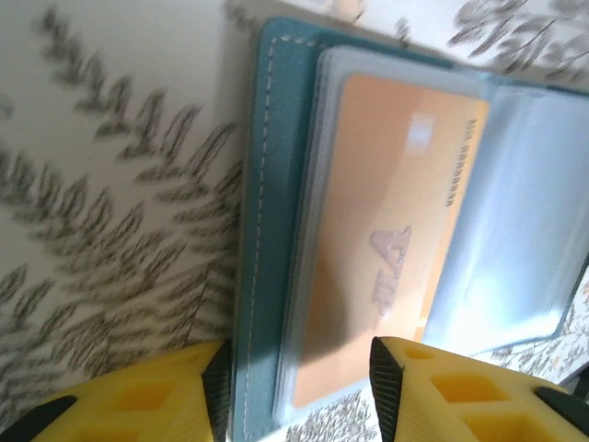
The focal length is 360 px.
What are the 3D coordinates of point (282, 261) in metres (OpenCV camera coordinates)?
(-0.004, 0.009, 0.084)

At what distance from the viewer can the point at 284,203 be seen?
0.260 ft

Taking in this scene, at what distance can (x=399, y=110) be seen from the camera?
81 mm

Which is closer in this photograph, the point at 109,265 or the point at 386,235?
the point at 109,265

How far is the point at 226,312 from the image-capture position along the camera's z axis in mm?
89

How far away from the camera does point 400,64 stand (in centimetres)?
8.0

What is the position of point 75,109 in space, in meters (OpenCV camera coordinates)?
(-0.037, -0.018, 0.058)

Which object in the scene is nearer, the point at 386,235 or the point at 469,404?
the point at 469,404

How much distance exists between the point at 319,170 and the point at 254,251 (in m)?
0.023

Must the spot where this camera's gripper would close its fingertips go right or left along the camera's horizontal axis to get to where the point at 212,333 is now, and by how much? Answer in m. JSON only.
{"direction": "left", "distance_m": 0.023}

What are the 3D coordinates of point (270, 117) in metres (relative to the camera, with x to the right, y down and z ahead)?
(-0.006, -0.021, 0.072)

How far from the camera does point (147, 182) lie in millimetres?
68

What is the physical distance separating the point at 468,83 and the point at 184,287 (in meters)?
0.087

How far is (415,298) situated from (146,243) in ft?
0.257

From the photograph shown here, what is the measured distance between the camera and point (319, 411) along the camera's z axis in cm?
12.6

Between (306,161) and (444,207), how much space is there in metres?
0.047

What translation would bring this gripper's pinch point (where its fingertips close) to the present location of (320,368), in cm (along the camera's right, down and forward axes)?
(0.5, 0.7, 0.7)

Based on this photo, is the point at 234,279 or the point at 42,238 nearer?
the point at 42,238

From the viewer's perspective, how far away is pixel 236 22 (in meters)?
0.066

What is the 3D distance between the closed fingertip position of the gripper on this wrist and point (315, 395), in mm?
20

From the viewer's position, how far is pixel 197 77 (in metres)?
0.066

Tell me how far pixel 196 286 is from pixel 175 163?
0.096 feet

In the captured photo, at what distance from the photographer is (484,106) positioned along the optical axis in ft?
0.313

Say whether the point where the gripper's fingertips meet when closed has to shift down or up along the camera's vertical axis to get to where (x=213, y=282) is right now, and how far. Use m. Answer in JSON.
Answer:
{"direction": "up", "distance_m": 0.020}

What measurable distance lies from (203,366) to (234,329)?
0.017 m
